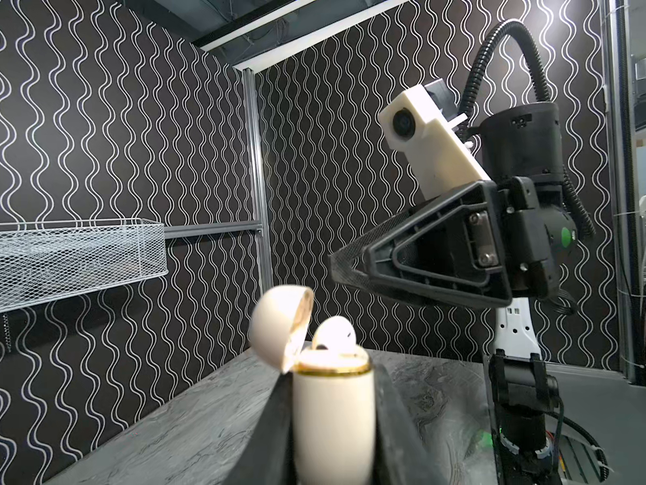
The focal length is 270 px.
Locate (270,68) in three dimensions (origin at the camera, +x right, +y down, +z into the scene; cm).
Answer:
(-19.3, -60.7, 98.9)

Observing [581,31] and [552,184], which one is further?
[581,31]

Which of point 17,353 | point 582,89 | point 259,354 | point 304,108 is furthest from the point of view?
point 304,108

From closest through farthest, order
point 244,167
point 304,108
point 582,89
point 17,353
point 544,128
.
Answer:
point 544,128
point 17,353
point 582,89
point 304,108
point 244,167

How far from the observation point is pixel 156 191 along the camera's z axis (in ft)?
2.448

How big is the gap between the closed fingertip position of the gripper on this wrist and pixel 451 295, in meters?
0.084

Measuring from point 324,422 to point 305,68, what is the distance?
40.75 inches

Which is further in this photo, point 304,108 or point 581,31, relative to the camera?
point 304,108

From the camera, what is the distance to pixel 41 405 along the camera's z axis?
21.74 inches

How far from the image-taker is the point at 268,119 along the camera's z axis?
1021 mm

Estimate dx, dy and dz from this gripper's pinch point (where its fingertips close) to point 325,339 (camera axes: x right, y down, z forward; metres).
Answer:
(-0.004, -0.019, -0.016)

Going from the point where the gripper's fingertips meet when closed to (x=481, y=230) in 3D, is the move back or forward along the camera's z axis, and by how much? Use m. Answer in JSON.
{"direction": "forward", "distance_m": 0.051}

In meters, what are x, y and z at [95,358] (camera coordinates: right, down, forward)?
(-0.489, 0.231, 0.627)

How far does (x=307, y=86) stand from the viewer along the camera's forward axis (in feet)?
2.989

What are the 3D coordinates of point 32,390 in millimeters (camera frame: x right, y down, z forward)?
(-531, 252, 544)

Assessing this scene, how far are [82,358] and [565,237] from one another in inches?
32.70

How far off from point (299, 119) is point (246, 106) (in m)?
0.240

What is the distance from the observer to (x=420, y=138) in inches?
6.91

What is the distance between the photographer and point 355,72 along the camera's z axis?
0.814 meters

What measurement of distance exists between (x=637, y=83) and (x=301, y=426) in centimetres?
86.0

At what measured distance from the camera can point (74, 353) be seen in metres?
0.596

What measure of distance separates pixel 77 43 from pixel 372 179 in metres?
0.767

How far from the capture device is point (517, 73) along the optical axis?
0.621 meters

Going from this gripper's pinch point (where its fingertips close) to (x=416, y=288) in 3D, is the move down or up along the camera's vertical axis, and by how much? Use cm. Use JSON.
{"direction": "up", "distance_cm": 2.3}

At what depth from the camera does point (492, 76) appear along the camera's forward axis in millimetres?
644

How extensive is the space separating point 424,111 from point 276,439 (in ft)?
0.571

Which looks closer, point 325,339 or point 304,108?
point 325,339
